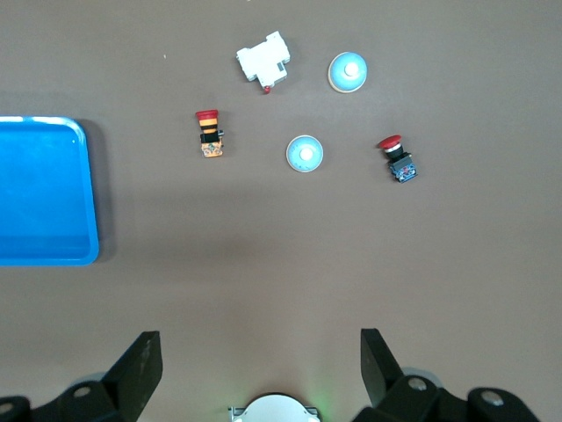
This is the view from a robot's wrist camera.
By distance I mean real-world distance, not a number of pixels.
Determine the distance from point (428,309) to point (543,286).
231 millimetres
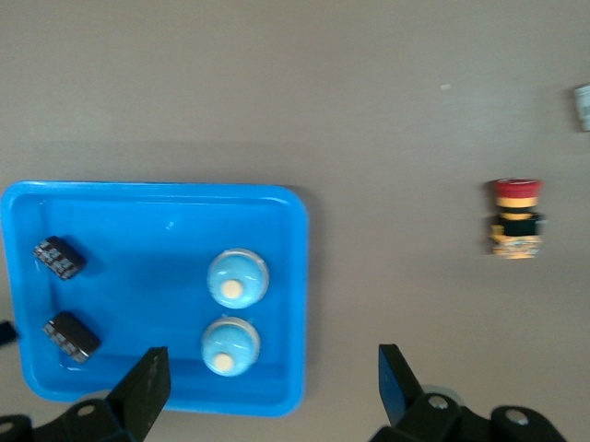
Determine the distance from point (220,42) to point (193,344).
339 millimetres
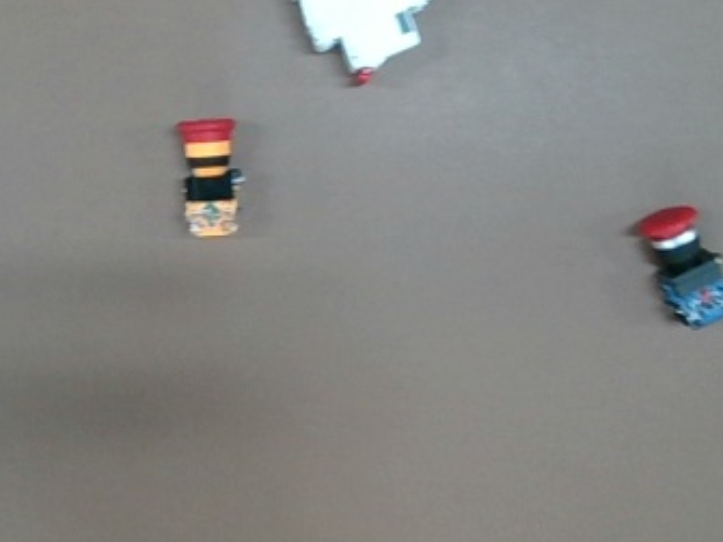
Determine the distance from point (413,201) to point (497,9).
140 millimetres
